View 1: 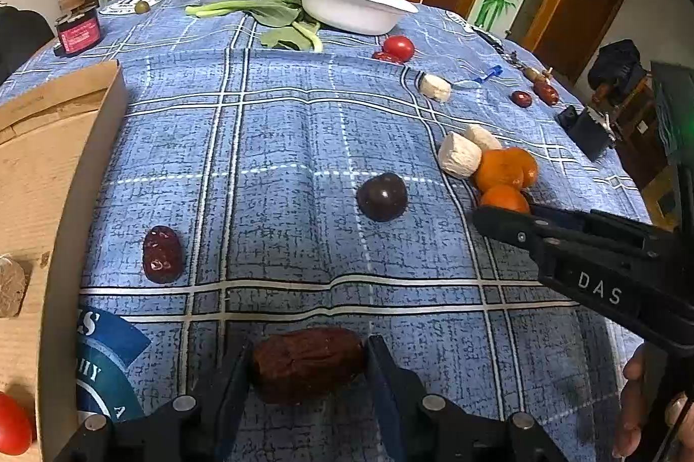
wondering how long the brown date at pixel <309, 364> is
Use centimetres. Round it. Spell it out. Four centimetres
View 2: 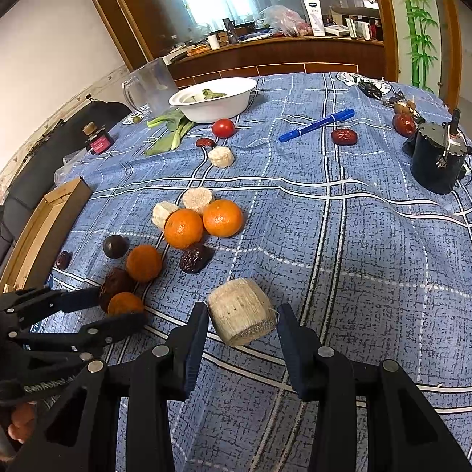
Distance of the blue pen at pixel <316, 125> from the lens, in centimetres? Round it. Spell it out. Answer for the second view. Twenty-five centimetres
